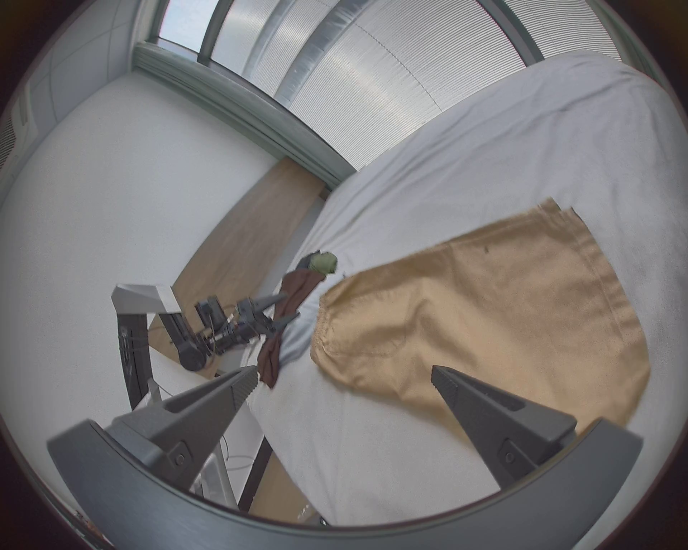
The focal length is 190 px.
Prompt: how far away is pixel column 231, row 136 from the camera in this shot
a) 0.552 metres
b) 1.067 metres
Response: b)

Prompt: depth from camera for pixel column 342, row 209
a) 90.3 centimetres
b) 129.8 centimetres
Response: a)

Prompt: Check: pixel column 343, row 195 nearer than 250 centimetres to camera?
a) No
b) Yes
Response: b)

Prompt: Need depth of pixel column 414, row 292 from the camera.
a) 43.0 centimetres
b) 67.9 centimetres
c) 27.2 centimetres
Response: c)

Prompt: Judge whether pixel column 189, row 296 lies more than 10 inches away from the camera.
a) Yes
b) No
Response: a)

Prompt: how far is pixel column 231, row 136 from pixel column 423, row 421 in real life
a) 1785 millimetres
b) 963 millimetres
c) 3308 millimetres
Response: a)

